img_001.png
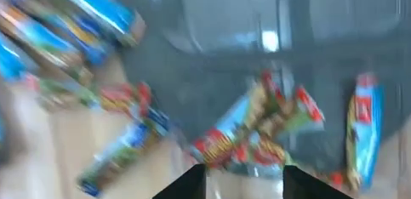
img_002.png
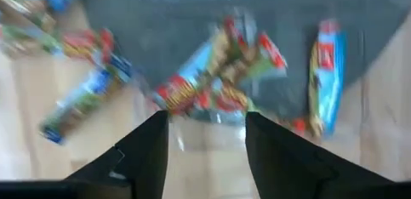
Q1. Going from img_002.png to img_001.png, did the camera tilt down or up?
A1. Up

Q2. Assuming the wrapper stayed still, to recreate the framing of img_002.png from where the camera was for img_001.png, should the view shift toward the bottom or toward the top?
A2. Toward the bottom

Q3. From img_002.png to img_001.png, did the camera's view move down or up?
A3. Up

